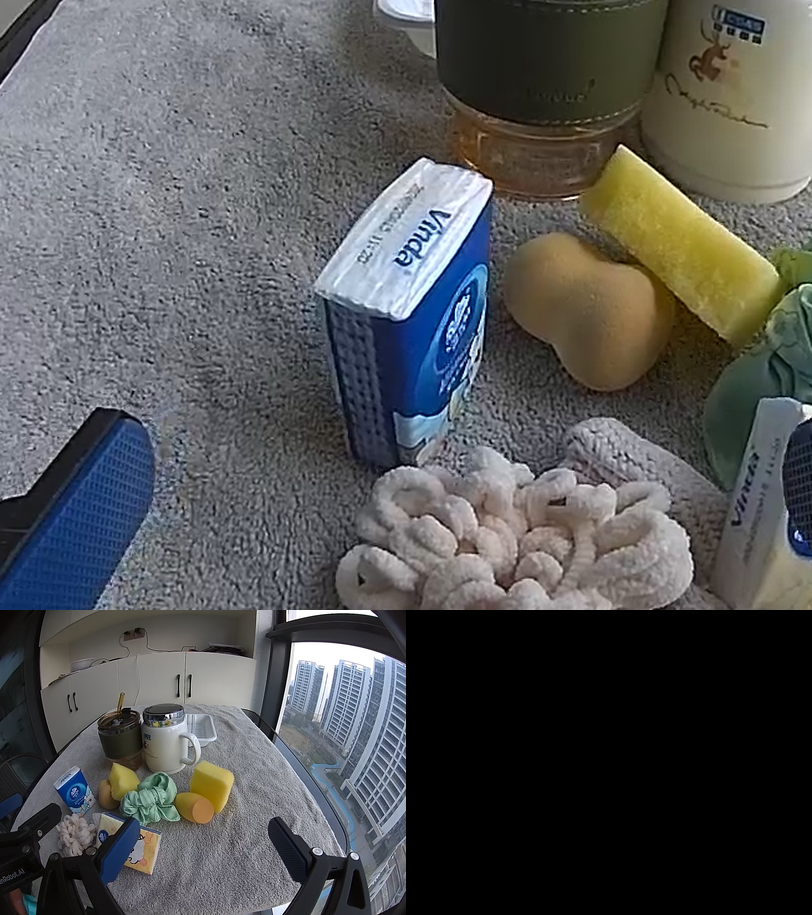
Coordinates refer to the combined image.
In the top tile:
Input: From the image, estimate how long the tan beauty sponge at (589, 320) really is.
Output: ~55 millimetres
Input: What depth does the camera see the blue tissue pack at (410, 326) at?
Output: ~168 millimetres
Input: Please work out how wide the tan beauty sponge at (589, 320) is.
Output: ~35 millimetres
Input: Out of the cream looped scrunchie at (515, 583) and the grey towel-covered table at (173, 177), which is closer in?
Output: the cream looped scrunchie
